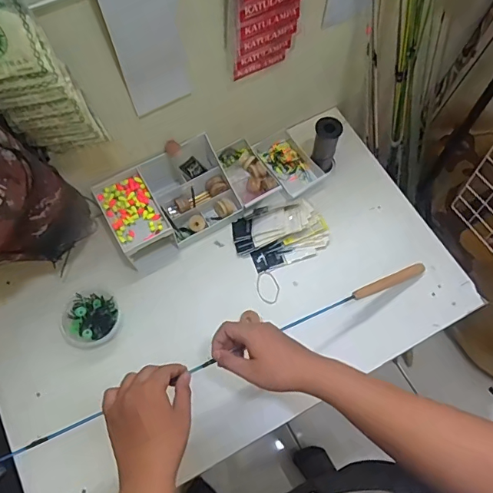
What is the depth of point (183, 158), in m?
0.806
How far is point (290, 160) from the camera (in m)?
0.885
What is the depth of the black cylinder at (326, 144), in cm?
85.3
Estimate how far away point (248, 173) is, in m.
0.857
